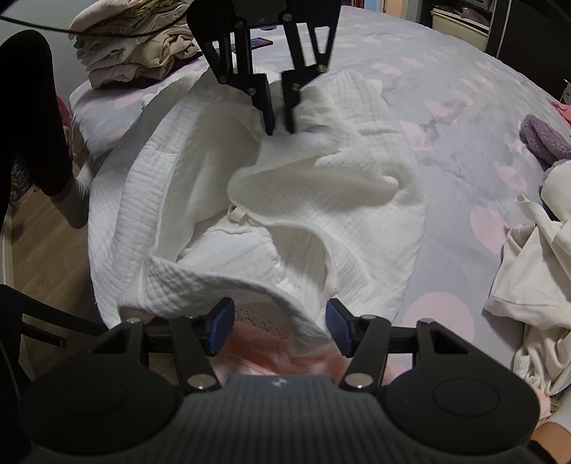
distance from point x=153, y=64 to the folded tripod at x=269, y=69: Not found
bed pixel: x=445, y=118
